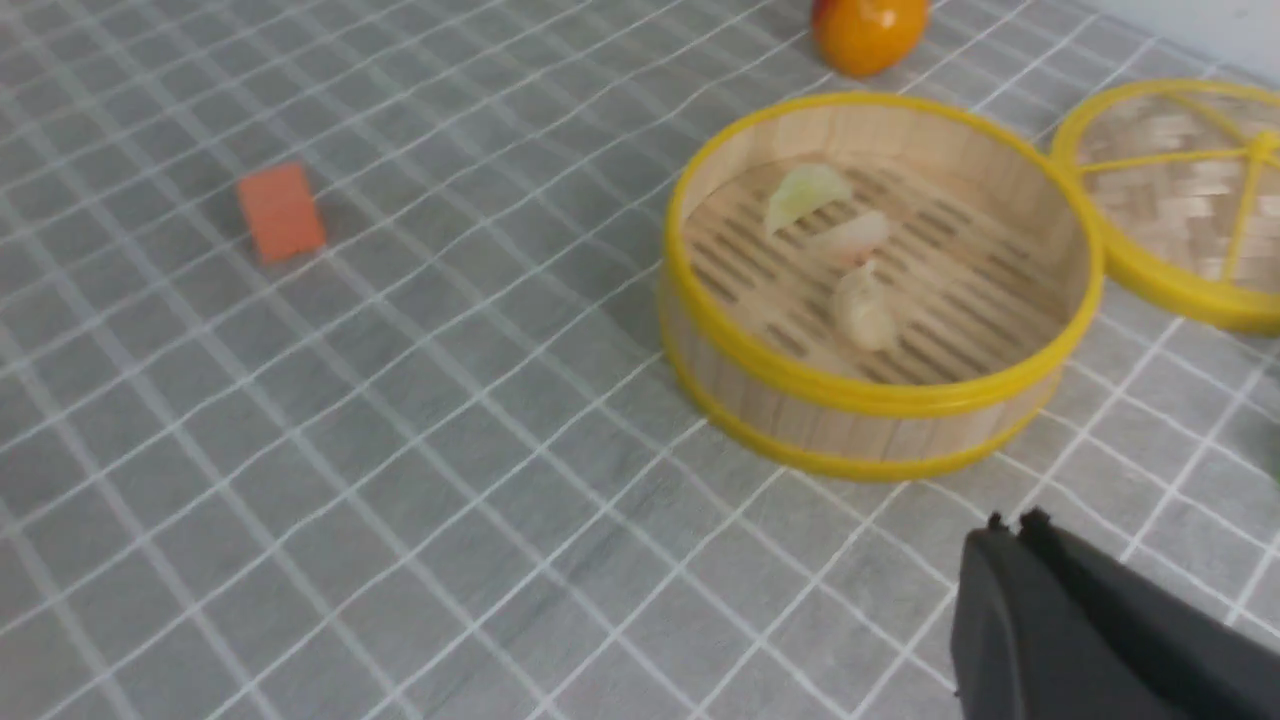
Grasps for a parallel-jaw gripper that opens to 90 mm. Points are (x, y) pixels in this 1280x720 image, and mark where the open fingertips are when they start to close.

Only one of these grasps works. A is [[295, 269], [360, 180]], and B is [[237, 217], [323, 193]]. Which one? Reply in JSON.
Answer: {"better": "B", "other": "misses"}

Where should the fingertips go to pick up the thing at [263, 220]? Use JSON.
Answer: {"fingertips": [[223, 237], [341, 197]]}

